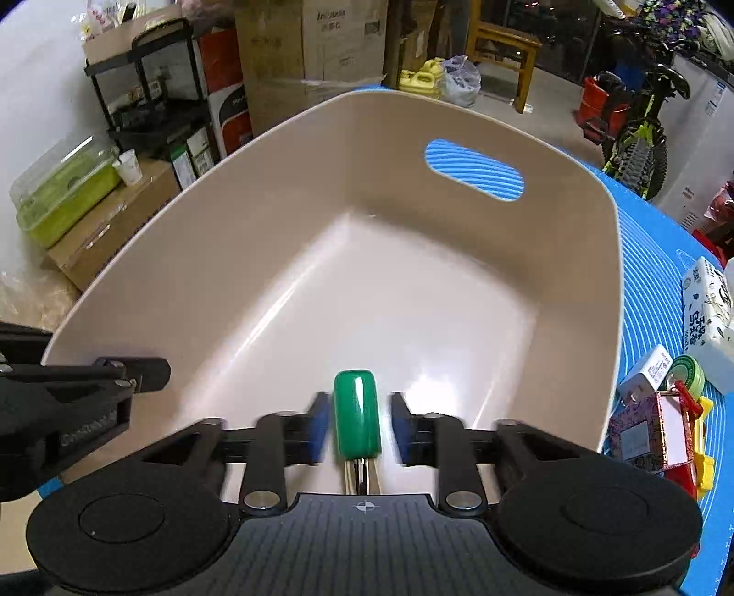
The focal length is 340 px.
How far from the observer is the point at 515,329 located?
0.248 meters

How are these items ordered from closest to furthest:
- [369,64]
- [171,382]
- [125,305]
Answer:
[125,305]
[171,382]
[369,64]

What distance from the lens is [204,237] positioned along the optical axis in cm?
17.2

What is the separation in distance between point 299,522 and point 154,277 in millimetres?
150

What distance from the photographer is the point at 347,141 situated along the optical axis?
0.787 ft

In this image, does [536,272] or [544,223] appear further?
[536,272]

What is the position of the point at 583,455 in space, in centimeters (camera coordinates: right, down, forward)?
(5.1, 3.2, 6.5)

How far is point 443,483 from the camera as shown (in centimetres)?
6.4

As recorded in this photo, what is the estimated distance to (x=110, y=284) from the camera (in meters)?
0.125

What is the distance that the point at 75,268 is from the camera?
1.934ft

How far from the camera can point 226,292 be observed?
212 millimetres

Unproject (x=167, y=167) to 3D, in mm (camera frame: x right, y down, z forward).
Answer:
(-528, -409, 728)

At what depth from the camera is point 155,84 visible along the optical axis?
72.4 centimetres

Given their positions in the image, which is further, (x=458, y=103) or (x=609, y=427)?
(x=458, y=103)

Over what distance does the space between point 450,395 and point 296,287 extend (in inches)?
5.50

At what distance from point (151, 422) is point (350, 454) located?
0.407 feet

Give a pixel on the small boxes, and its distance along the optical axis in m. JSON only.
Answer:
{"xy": [652, 429], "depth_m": 0.159}

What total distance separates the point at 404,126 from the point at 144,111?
93.3cm
